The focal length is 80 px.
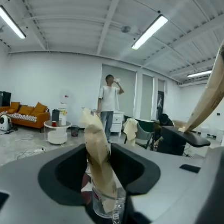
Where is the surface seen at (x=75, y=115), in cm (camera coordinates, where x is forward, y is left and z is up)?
(246.2, 116.9, -11.2)

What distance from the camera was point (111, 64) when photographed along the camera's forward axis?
8.820 ft

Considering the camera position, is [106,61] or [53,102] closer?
[53,102]

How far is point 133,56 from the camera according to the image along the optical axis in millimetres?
2582

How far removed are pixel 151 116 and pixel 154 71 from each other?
2032mm

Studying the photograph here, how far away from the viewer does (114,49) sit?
224.0 centimetres

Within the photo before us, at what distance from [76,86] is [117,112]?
1528mm

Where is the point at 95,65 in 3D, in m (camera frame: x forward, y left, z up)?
(2.481, 0.541, 1.609)

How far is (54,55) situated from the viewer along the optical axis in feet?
6.41

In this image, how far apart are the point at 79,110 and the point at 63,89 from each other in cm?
86.8

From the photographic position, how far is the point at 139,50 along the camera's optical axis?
2.17 m

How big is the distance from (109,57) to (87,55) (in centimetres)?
76.5

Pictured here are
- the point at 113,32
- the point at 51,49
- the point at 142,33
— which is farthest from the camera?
the point at 51,49

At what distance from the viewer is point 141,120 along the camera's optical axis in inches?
103.84

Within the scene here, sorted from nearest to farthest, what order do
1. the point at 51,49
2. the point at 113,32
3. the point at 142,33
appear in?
the point at 142,33
the point at 113,32
the point at 51,49

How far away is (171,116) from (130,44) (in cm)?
392.7

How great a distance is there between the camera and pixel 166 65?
110.24 inches

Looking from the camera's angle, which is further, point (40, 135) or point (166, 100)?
point (166, 100)

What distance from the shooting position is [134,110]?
3.36 meters

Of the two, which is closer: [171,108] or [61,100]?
[61,100]

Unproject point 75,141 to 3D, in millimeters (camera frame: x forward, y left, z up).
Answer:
(1775, 831, -716)

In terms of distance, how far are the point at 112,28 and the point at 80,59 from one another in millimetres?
1449

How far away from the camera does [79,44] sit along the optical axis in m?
1.92
